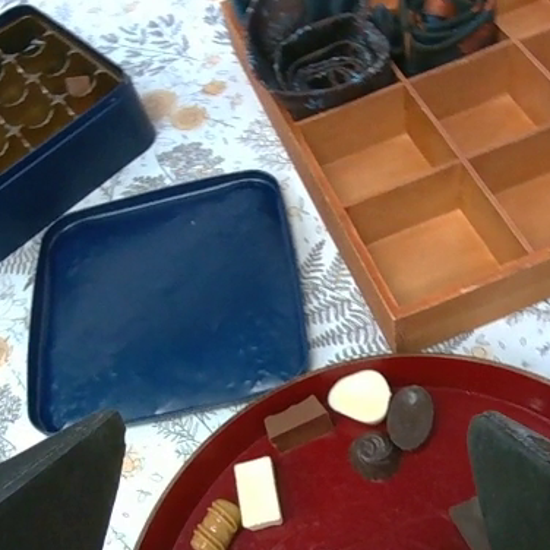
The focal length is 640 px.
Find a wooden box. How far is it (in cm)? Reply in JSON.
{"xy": [540, 160], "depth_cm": 42.1}
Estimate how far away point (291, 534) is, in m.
0.344
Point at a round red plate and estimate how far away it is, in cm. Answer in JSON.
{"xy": [363, 531], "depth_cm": 33.9}
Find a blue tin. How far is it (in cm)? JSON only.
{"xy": [2, 138], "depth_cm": 49.5}
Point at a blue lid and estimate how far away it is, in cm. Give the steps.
Location: (170, 319)
Edge pixels: (32, 328), (297, 275)
Size in pixels = sqrt((297 - 32)^2 + (328 - 275)^2) = 270 px
Real size ≈ 19.1 cm
Distance from the camera = focal length * real size / size in pixels = 640 * 19.1 / 270 = 45.3 cm
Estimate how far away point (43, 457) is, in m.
0.110
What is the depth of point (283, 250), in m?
0.442
